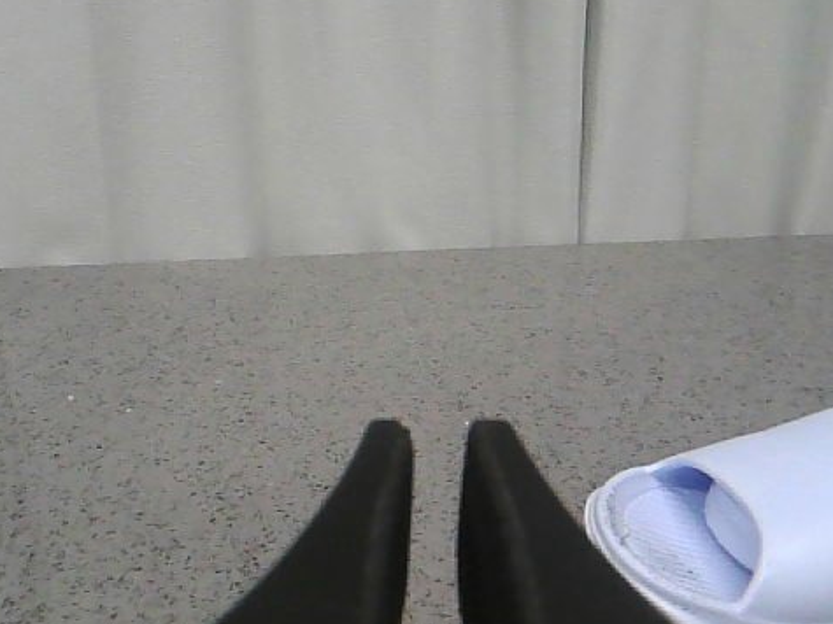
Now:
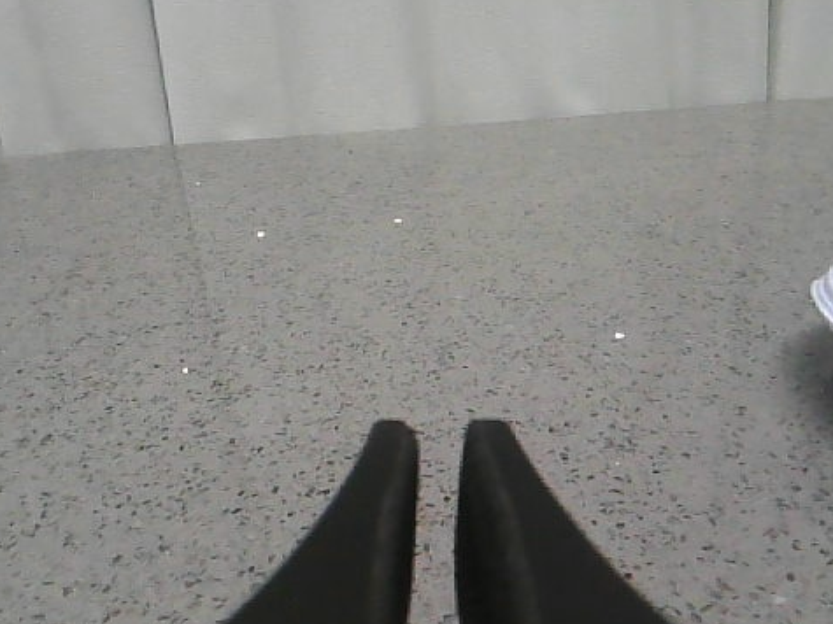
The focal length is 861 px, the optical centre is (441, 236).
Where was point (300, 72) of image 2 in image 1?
[129, 200]
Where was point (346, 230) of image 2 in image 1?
[163, 392]
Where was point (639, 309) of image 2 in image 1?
[442, 500]
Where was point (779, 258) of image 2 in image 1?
[571, 437]
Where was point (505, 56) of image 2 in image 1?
[339, 190]
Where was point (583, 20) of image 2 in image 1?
[413, 162]
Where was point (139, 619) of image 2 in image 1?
out of view
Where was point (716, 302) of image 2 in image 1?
hidden
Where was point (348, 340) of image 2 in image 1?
[152, 542]
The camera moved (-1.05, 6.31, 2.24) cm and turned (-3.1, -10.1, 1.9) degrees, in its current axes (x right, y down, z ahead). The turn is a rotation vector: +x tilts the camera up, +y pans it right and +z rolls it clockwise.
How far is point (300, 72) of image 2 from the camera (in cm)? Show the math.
Same point in image 1: (129, 200)
Lens distortion: small
With the camera's turn undone = (129, 200) rotated by (3.1, 10.1, -1.9) degrees = (290, 163)
Shift in y = 163 - 72 = 91 px
Pixels from centre = 163 - 236 = -73 px
Depth = (focal length × move down - pixels from centre × move ahead) / shift = (861 × 6.31 - (-73) × 2.24) / 91 = (5432.91 - (-163.52)) / 91 = 5596.43 / 91 = 61.5 cm
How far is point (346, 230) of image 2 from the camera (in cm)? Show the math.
Same point in image 1: (163, 392)
Lens distortion: small
With the camera's turn undone = (163, 392) rotated by (3.1, 10.1, -1.9) degrees = (329, 345)
Shift in y = 345 - 230 = 115 px
Pixels from centre = 345 - 236 = 109 px
Depth = (focal length × move down - pixels from centre × move ahead) / shift = (861 × 6.31 - 109 × 2.24) / 115 = (5432.91 - 244.16) / 115 = 5188.75 / 115 = 45.1 cm
